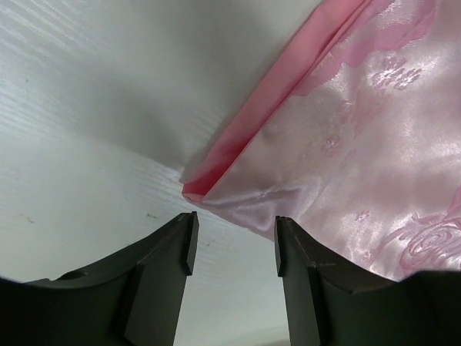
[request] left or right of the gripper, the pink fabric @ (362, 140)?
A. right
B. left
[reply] A
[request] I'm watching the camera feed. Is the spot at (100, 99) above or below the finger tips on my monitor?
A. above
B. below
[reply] A
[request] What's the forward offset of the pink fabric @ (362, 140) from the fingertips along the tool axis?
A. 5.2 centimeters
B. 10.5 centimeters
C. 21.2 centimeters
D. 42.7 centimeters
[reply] A
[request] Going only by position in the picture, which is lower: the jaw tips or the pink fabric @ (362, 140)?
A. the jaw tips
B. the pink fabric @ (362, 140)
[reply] A
